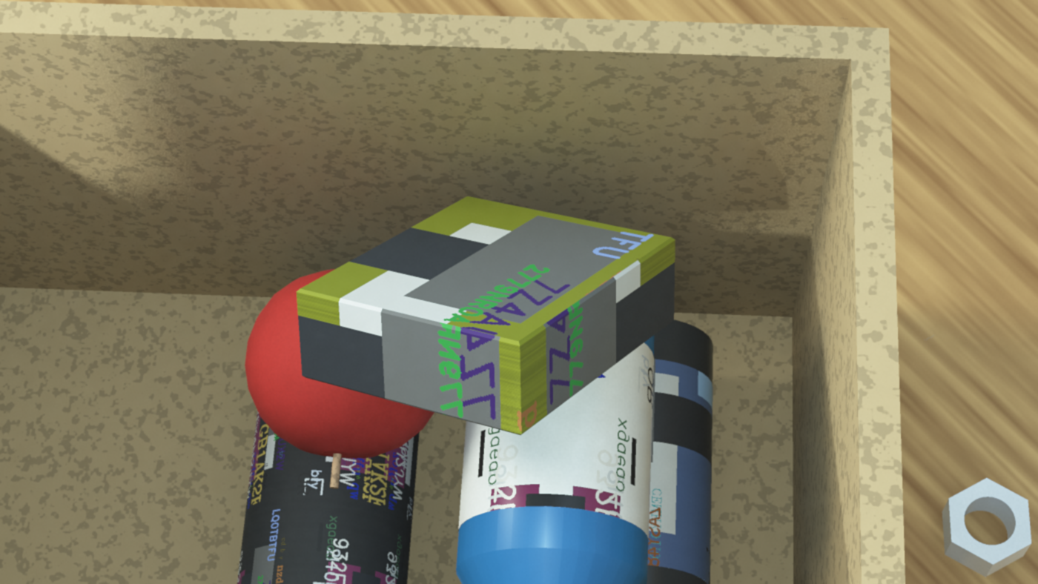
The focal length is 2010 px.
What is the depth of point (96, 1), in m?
0.77
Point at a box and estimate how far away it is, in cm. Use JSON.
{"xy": [487, 312], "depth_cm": 52.0}
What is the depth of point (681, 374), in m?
0.64
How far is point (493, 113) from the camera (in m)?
0.58
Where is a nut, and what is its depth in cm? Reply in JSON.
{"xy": [993, 504], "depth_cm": 66.0}
